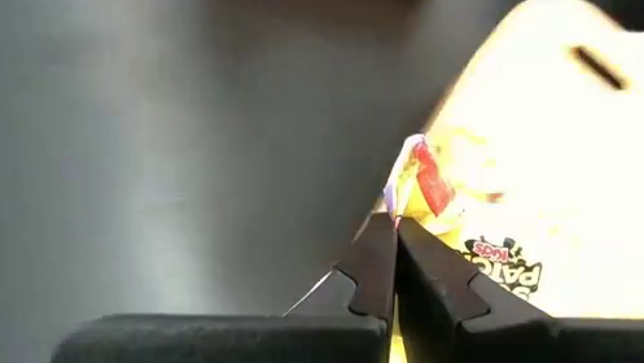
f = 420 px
Depth-wise, pixel column 136, row 12 or pixel column 442, row 339: which comes first?
pixel column 442, row 339
At what distance from the camera does pixel column 224, row 138 appear, in centimeters? Leave out the unit.
35.2
Looking at this photo, what's the depth of pixel column 283, row 211, in centimeters? Leave out the unit.
35.3
Depth to pixel column 100, row 206, please. [centimeters] Leave out the unit.
33.0
